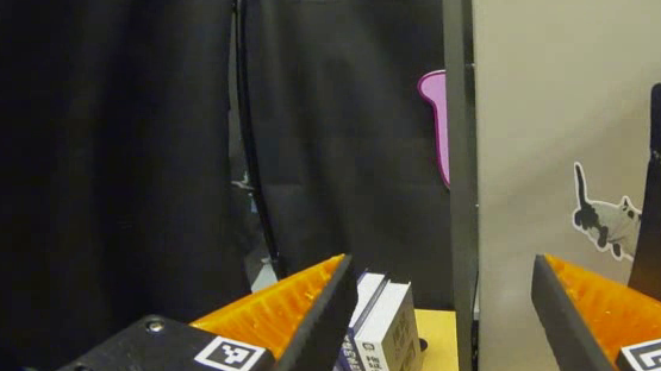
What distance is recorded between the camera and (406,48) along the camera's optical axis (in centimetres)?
59.0

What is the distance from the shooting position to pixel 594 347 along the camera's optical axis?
0.073m

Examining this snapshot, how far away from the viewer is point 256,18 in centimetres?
63.9

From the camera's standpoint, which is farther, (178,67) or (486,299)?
(178,67)

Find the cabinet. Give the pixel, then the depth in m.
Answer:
[450,19], 0.242 m

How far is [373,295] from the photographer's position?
0.534m

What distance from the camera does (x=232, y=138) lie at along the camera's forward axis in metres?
0.734

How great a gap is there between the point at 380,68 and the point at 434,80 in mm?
101

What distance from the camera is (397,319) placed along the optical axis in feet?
1.648

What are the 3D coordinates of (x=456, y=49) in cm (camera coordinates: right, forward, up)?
(9.0, 24.7, 11.2)

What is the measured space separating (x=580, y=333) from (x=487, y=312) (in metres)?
0.258

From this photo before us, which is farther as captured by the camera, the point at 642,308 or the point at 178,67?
the point at 178,67

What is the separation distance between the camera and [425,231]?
721 mm

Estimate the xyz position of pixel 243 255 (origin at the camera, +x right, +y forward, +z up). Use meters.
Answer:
(-0.187, 0.783, -0.170)

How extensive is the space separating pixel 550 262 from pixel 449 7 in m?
0.217

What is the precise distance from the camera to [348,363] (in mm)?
485

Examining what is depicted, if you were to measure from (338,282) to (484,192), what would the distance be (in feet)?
0.605

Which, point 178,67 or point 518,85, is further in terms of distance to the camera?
point 178,67
